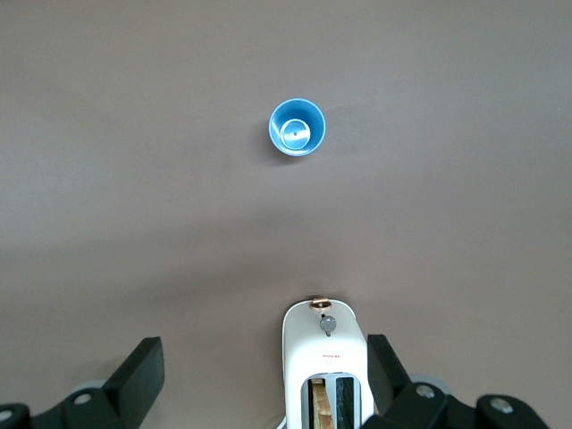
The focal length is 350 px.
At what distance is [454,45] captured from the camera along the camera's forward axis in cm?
58.6

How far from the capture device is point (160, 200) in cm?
62.5

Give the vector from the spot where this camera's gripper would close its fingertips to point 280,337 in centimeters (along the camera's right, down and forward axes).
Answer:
(-0.5, 17.4, 50.0)

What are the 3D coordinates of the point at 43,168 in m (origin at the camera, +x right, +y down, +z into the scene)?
(-0.440, -0.085, 0.615)

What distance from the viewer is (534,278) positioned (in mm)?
646

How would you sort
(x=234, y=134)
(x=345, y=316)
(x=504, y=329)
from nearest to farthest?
(x=345, y=316) → (x=234, y=134) → (x=504, y=329)

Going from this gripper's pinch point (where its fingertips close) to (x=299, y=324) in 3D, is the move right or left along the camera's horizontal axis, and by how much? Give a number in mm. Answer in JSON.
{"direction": "right", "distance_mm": 30}

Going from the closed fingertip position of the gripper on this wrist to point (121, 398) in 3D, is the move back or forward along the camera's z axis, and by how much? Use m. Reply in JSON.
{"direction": "back", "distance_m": 0.049}

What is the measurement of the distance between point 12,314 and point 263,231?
507 millimetres

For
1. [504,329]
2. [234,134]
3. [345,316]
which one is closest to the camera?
[345,316]

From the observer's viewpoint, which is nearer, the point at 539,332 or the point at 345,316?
the point at 345,316

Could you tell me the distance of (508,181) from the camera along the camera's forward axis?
62.0cm

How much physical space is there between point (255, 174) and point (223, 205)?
7.9 centimetres

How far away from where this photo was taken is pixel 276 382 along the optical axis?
67.7 cm

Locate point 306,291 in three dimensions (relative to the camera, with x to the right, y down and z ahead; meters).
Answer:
(0.033, 0.143, 0.650)

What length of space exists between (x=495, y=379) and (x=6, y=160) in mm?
1008

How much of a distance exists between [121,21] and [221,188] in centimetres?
32.6

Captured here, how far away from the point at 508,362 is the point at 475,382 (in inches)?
2.97

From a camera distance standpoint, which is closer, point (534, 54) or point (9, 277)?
point (534, 54)

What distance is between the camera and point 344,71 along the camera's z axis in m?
0.59

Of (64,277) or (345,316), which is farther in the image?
(64,277)

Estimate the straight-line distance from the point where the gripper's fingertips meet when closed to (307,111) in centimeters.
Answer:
44.5

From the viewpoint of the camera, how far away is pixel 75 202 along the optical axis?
0.62 meters

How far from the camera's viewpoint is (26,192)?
24.47 inches

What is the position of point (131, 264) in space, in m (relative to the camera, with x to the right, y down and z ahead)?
(-0.292, 0.092, 0.642)

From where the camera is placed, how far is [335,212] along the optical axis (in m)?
0.63

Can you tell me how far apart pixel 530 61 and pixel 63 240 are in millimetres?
892
